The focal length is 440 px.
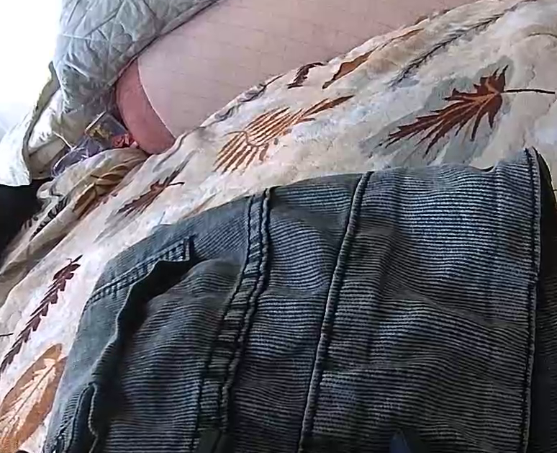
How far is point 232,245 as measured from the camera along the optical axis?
0.179m

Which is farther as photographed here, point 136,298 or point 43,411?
point 43,411

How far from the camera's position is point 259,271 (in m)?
0.158

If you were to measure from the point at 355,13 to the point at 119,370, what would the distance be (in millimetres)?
617

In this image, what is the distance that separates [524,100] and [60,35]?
2.632 ft

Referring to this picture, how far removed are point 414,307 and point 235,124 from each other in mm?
491

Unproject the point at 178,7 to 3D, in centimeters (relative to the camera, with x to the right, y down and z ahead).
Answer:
(-16.6, -37.2, 65.9)

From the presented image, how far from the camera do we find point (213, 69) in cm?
69.5

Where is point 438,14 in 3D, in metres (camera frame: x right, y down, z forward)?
(0.217, -0.315, 0.552)

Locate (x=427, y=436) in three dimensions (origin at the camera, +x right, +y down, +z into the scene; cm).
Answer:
(3.8, 5.3, 9.9)

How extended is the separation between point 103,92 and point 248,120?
0.395 m

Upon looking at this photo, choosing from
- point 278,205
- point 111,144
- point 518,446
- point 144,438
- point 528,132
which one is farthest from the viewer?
point 111,144

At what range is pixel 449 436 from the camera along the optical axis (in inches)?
3.87

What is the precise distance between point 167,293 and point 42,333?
0.312 meters

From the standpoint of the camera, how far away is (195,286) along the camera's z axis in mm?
165

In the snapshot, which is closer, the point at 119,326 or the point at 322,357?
the point at 322,357

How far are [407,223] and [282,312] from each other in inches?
2.07

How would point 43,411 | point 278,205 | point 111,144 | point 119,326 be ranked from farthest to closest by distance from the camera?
point 111,144 → point 43,411 → point 278,205 → point 119,326

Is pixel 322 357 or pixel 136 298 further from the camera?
pixel 136 298

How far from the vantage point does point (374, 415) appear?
106 mm

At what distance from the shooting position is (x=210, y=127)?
647 millimetres

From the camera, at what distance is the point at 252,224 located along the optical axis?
17.9 cm

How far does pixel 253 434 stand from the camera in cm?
11.1
